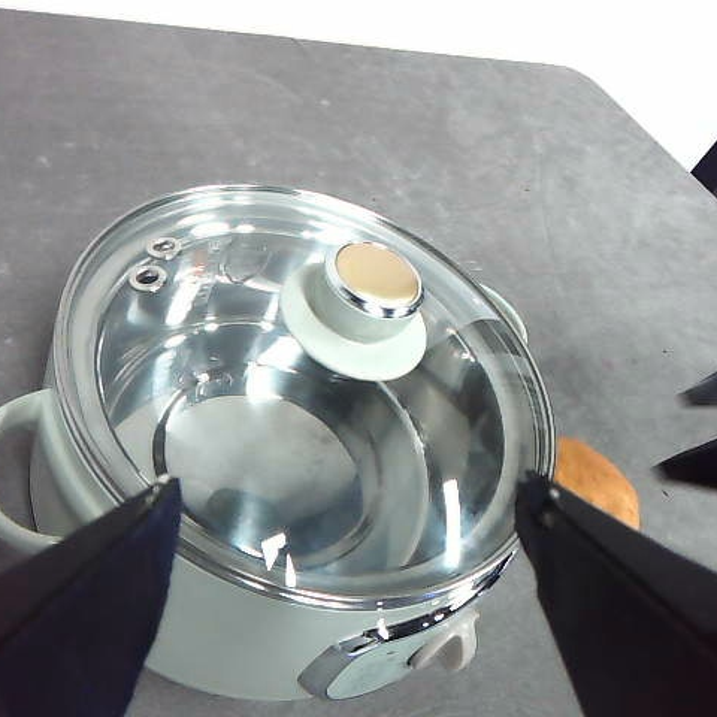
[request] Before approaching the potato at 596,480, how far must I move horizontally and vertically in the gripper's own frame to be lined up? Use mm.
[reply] Right: 162 mm, down: 160 mm.
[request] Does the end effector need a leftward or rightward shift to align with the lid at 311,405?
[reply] Left.
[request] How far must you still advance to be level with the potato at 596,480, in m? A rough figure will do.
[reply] 0.28 m.
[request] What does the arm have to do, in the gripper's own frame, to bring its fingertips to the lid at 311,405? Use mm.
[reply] Left: 26 mm, down: 114 mm, forward: 294 mm.
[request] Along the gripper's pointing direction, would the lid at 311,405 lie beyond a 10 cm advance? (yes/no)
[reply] Yes.
